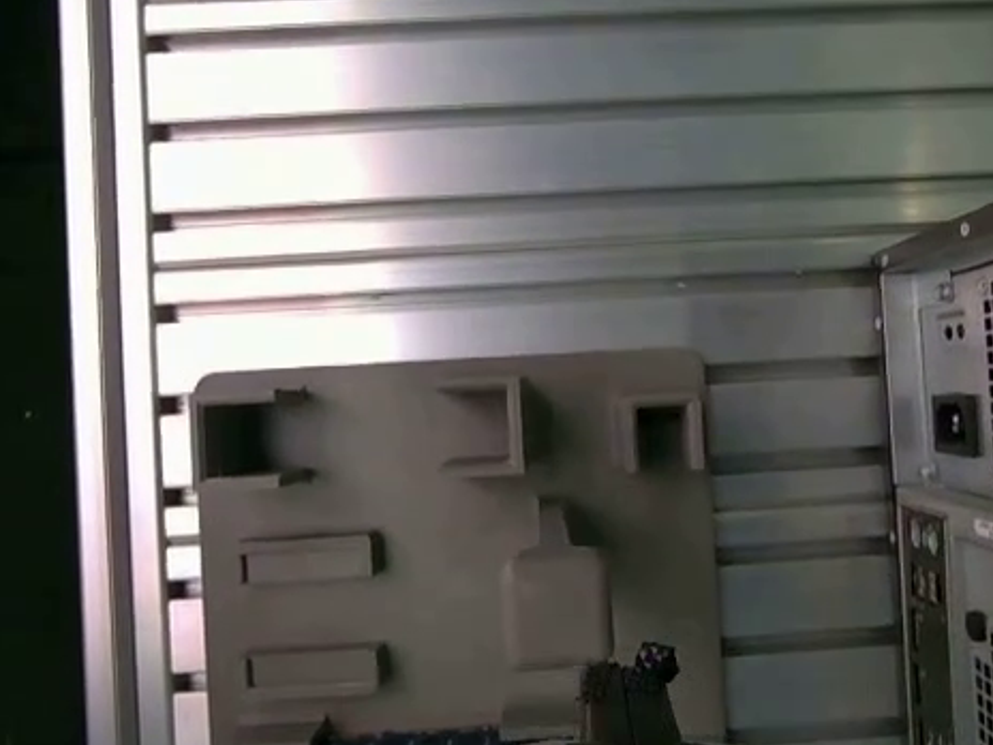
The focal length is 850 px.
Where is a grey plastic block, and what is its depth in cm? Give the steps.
Position in the image: (461, 549)
Opposite edges: (205, 607), (715, 577)
Apparent span = sqrt((715 - 205)^2 + (607 - 577)^2) = 511 px
True span: about 21.7 cm
Depth = focal length * true span / apparent span = 850 * 21.7 / 511 = 36.1 cm
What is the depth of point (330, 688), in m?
0.345
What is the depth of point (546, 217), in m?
0.373
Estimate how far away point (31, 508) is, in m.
1.160
